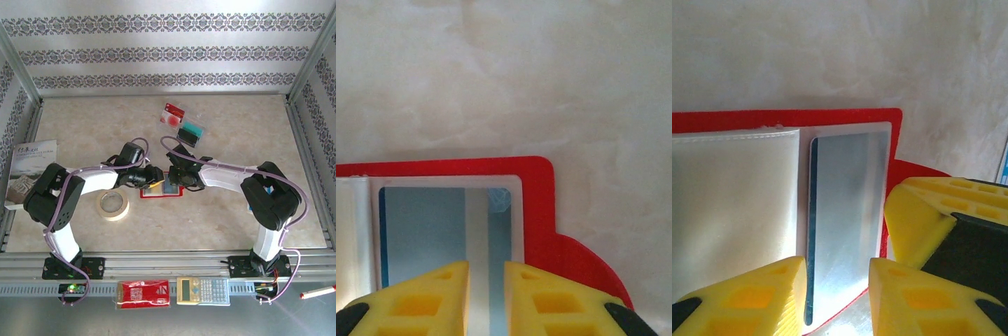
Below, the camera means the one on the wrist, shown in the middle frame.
<question>Tell me whether the holder at (542, 203) is left or right of the end effector. Reply in plain English.</question>
<answer>Right!</answer>
<question>Along the gripper's pointing direction, how far is the fingertip plane from the holder at (542, 203)? Reply in plain English.</question>
<answer>Roughly 1.7 cm ahead of the tips.</answer>
